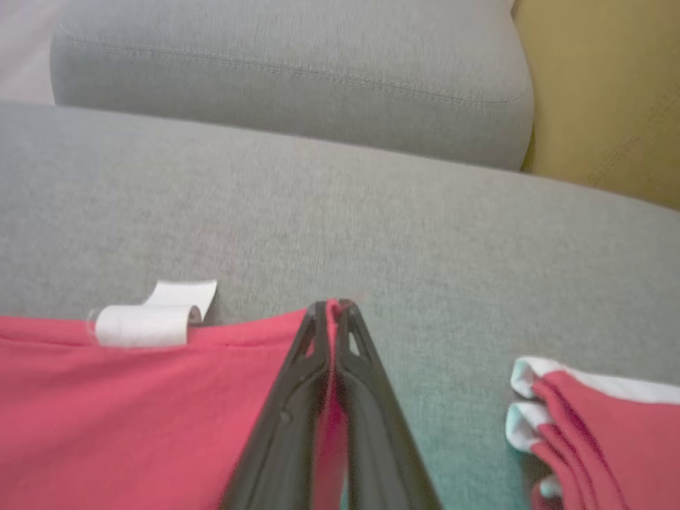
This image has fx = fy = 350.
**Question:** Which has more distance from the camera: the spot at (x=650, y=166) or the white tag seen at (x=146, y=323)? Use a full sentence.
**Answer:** Out of the white tag seen at (x=146, y=323) and the spot at (x=650, y=166), the one further from the camera is the spot at (x=650, y=166).

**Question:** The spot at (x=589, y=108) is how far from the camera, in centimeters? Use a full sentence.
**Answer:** The spot at (x=589, y=108) sits 36 cm from the camera.

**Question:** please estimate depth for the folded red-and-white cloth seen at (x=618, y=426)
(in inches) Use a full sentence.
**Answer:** Measured from the camera, the folded red-and-white cloth seen at (x=618, y=426) is 4 in away.

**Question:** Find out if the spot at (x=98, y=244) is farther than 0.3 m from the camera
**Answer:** No.

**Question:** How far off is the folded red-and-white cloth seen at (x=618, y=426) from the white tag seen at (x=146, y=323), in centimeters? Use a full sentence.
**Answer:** The estimated distance from the folded red-and-white cloth seen at (x=618, y=426) to the white tag seen at (x=146, y=323) is 16 cm.

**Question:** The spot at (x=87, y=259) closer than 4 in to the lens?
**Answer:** No.

